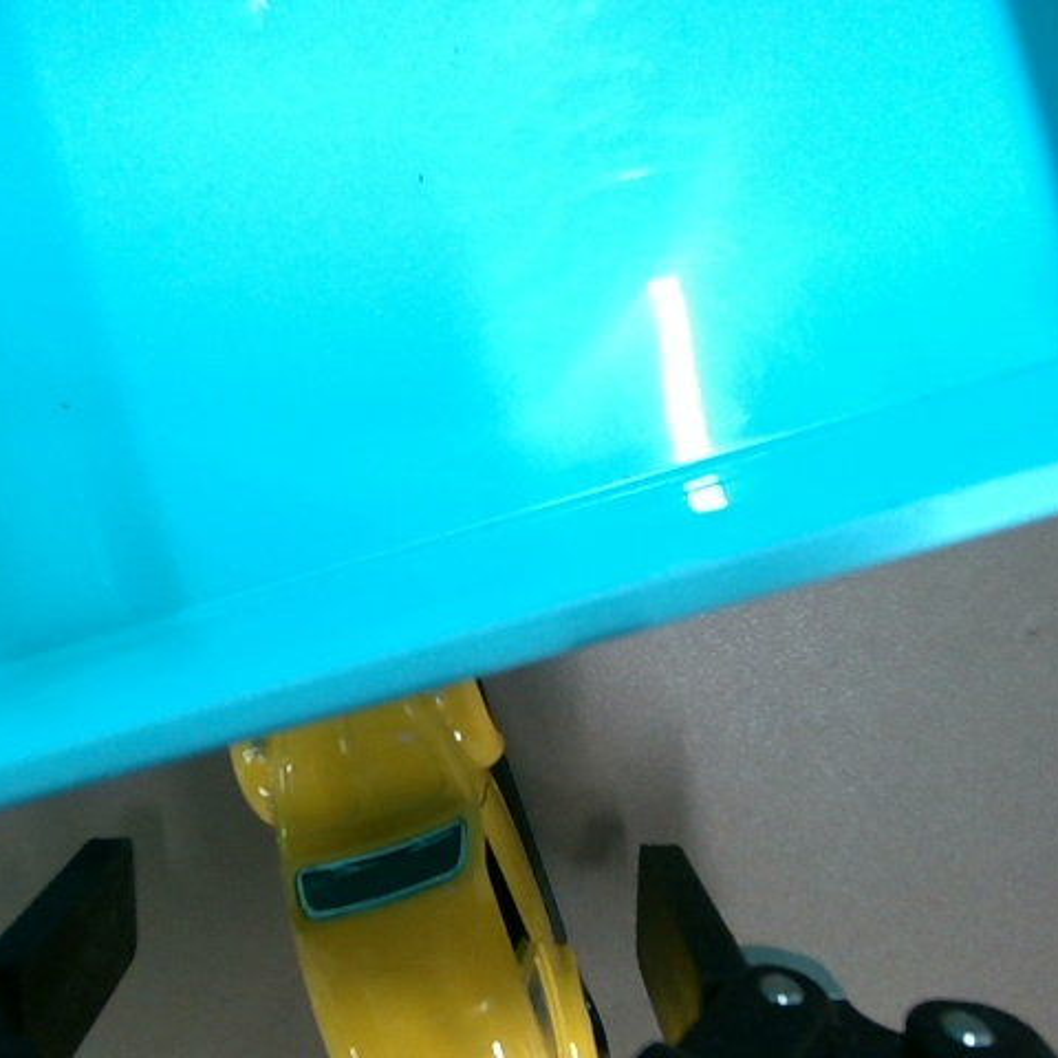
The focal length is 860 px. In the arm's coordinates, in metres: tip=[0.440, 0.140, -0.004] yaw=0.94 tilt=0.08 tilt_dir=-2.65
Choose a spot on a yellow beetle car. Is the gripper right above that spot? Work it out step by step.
Yellow beetle car: pixel (428, 931)
Spot straight below the gripper: (389, 861)
Offset right in the image ≈ 0.010 m
Offset up in the image ≈ 0.005 m, ignoring height (the point only appears below the landing spot because of the viewpoint)
Image right, in the arm's axes = (cos(yaw), sin(yaw)) = (cos(0.94), sin(0.94)) = (0.590, 0.808)
Image up, in the arm's axes = (-sin(yaw), cos(yaw)) = (-0.808, 0.590)
Move = offset right × image right + offset up × image up = 0.010 × (0.590, 0.808) + 0.005 × (-0.808, 0.590) = (0.002, 0.011) m
Target = tip + move = (0.440, 0.140) + (0.002, 0.011) = (0.442, 0.151) m
Length of the move = √(0.002² + 0.011²) = 0.011 m
Lined up (within 0.02 m)? 0.011 < 0.02, so yes
